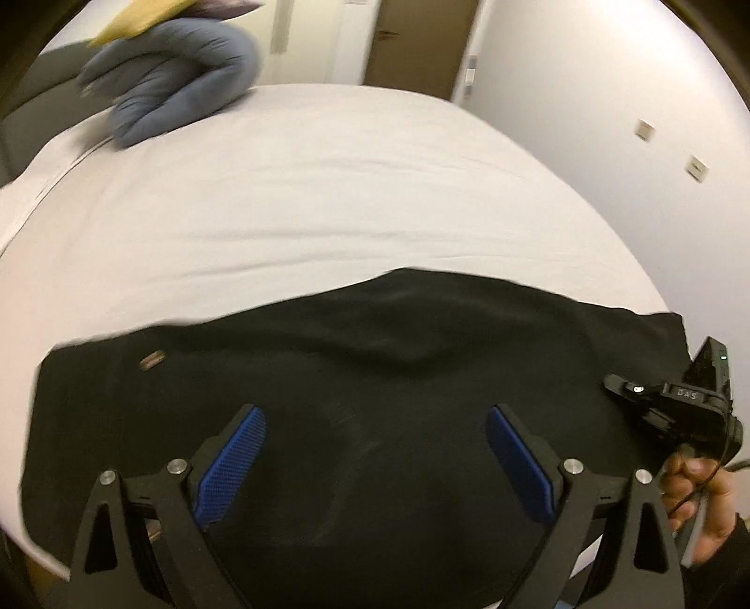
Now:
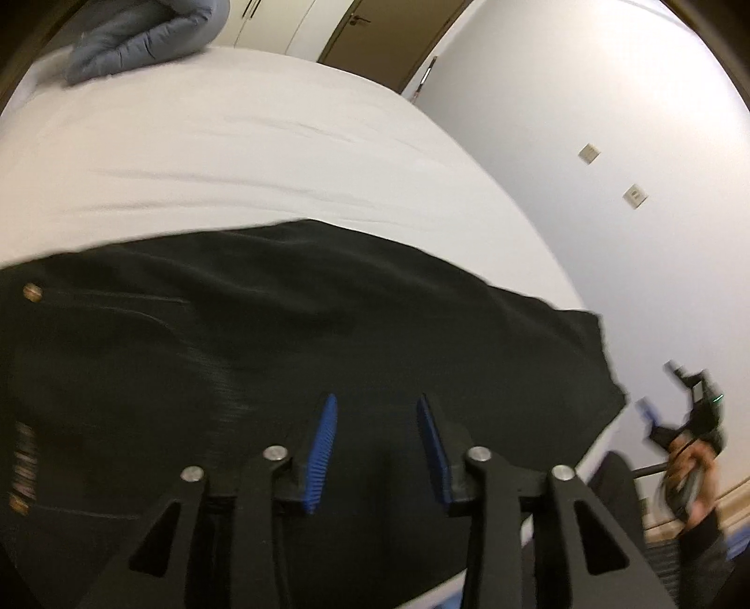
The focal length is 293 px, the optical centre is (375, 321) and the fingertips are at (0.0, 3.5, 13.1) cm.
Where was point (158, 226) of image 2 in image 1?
[262, 289]
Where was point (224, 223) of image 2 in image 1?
[325, 283]
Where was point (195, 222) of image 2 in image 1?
[296, 282]
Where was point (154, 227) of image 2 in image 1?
[259, 291]
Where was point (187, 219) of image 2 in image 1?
[288, 279]
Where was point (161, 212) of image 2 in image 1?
[259, 273]
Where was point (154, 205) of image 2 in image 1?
[251, 267]
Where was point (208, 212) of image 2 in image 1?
[305, 269]
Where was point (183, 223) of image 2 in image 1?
[286, 284]
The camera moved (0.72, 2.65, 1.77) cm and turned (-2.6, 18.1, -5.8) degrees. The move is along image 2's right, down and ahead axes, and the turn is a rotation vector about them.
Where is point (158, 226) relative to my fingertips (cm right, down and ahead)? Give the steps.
Match in image 1: (262, 289)
Lens distortion: too large to triangulate
Depth ≈ 18.4 cm
Right of the camera ≈ -18.0 cm
Down from the camera ≈ -7.9 cm
Offset = (right, down, depth) - fingertips = (-18.0, -7.9, 18.4) - (0.0, 3.5, 13.1) = (-18.0, -11.4, 5.3) cm
Between the fingers? no
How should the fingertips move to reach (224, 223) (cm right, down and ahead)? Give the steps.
Match in image 1: (325, 283)
Lens distortion: too large to triangulate
Depth ≈ 22.0 cm
Right of the camera ≈ -13.1 cm
Down from the camera ≈ -8.5 cm
Offset = (right, down, depth) - fingertips = (-13.1, -8.5, 22.0) - (0.0, 3.5, 13.1) = (-13.1, -12.0, 8.9) cm
Between the fingers? no
